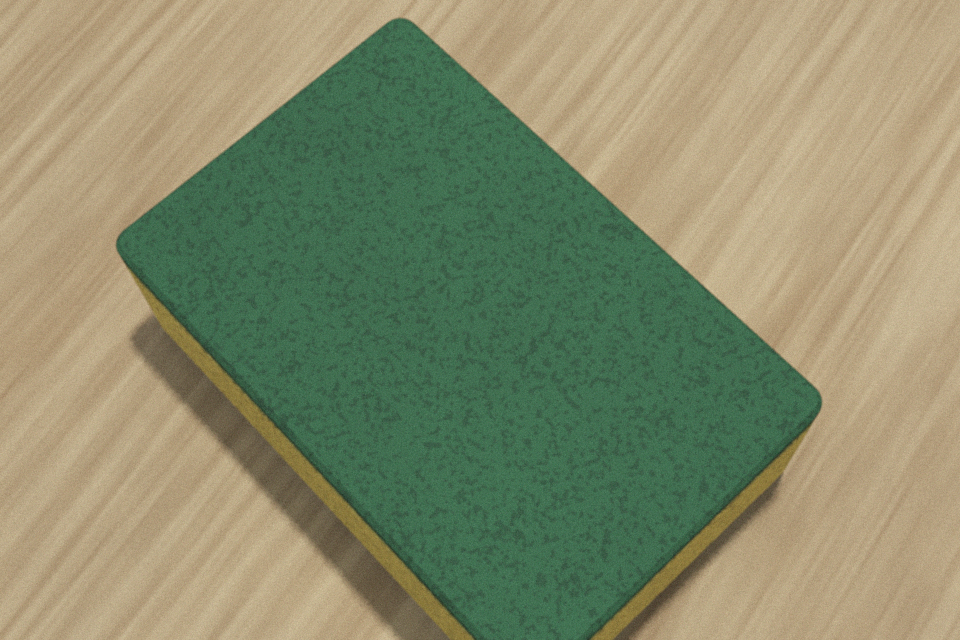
Input: Check whether the distance from the camera to the sponge at x=468, y=348 is below 20 centimetres. Return a boolean.
Output: false
Input: Give me the range from the camera to the point at x=583, y=215. A rough figure will do. Tell me briefly.
Output: Looks like 26 centimetres.
Input: How far back from the lens is the point at x=620, y=306? A rough figure will do. Tell me briefly.
Output: About 26 centimetres from the camera.
Input: Which of these is closer to the viewer: the point at x=507, y=93 or the point at x=442, y=405? Tell me briefly.
Output: The point at x=442, y=405, by the look of it.
Input: Would the point at x=592, y=609 be more than 60 centimetres from the camera in this shot? Return a boolean.
Output: false
